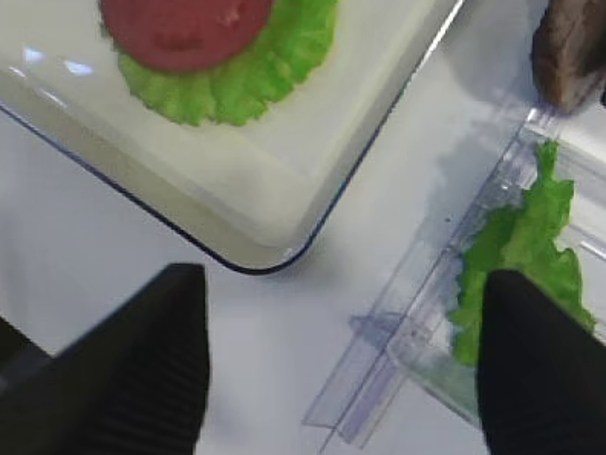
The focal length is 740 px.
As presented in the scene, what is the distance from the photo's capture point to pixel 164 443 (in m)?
0.102

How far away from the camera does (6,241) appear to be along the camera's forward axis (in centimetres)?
40.1

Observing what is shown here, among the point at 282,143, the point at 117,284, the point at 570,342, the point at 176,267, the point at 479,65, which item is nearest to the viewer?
the point at 570,342

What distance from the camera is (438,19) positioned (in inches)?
13.09

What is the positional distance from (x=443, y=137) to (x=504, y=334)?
0.786 feet

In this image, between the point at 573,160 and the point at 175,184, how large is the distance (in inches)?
7.42

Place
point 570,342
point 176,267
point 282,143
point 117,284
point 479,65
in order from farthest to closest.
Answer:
point 117,284 > point 282,143 > point 479,65 > point 176,267 > point 570,342

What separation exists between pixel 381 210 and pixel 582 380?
0.861 ft

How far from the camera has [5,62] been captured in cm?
40.1

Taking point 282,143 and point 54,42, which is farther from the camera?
point 54,42

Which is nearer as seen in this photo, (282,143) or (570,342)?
(570,342)

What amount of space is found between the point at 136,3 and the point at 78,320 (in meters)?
0.160

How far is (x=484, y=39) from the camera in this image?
1.082 ft

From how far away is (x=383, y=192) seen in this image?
344 mm

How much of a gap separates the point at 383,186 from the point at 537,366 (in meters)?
0.255

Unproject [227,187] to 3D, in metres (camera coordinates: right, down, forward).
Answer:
(-0.036, -0.019, 0.364)

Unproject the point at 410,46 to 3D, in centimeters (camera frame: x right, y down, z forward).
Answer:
(5.0, -8.3, 33.6)

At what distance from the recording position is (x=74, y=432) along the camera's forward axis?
7.4 centimetres

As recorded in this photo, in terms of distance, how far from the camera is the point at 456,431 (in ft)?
1.106

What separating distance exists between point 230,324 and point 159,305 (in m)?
0.266

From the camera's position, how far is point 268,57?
0.335 m

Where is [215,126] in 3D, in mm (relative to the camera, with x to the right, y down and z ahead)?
(-43, -49, 365)

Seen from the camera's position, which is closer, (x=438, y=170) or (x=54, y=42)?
(x=438, y=170)
